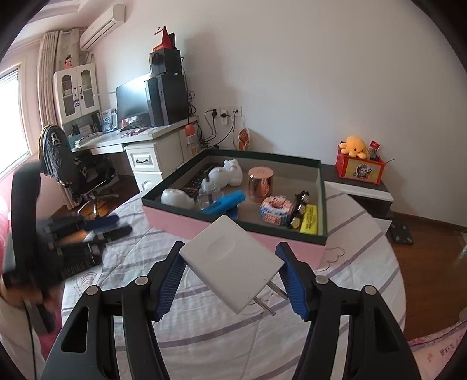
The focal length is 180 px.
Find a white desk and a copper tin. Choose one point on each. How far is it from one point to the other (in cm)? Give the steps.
White desk: at (152, 140), depth ≈ 99.6 cm
Copper tin: at (261, 184), depth ≈ 31.0 cm
Difference across the image ≈ 63.3 cm
Depth difference = 99.6 − 31.0 = 68.6 cm
Total distance = √(difference across the image² + depth difference²) = √(63.3² + 68.6²) = 93.3 cm
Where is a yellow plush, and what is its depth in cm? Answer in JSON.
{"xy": [354, 146], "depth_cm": 88.7}
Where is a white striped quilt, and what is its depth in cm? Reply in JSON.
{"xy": [204, 321], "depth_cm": 16.3}
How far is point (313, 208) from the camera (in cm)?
28.4
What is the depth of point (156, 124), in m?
1.122
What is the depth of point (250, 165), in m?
0.419
